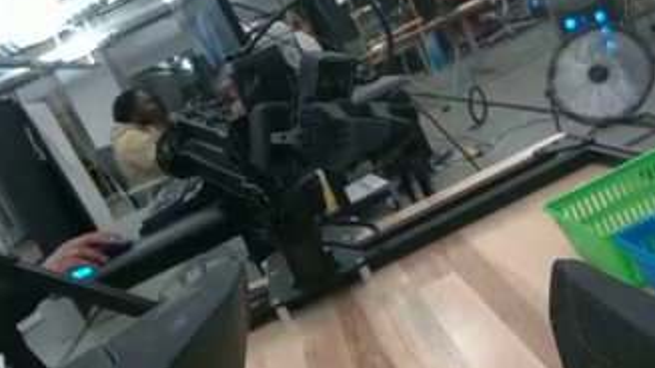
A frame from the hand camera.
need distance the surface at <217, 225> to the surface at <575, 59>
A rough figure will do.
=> 2.8 m
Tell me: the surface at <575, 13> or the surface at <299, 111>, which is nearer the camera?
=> The surface at <299, 111>
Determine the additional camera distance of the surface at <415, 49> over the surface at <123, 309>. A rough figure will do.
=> 3.4 m
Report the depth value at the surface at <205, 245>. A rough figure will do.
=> 1.2 m
